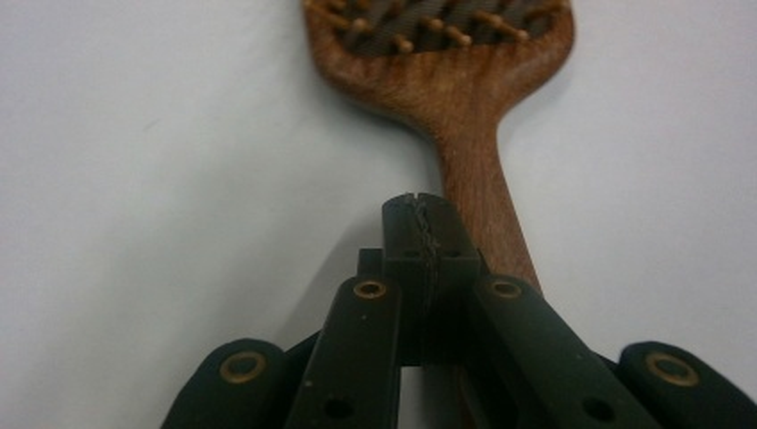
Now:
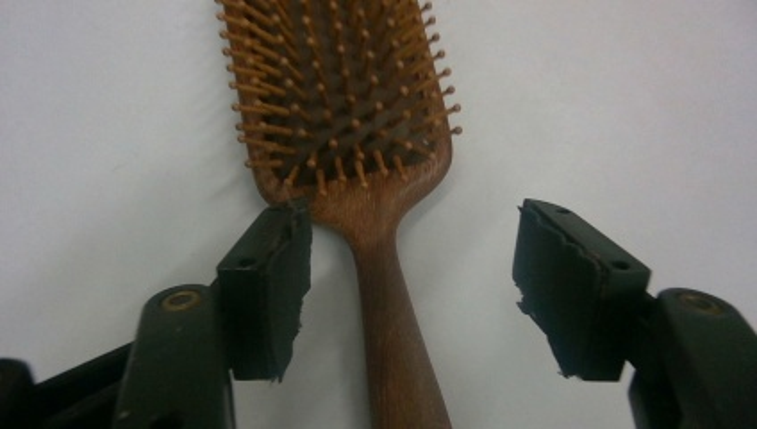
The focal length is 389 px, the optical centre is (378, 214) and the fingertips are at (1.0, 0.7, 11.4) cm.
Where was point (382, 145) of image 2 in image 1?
[486, 6]
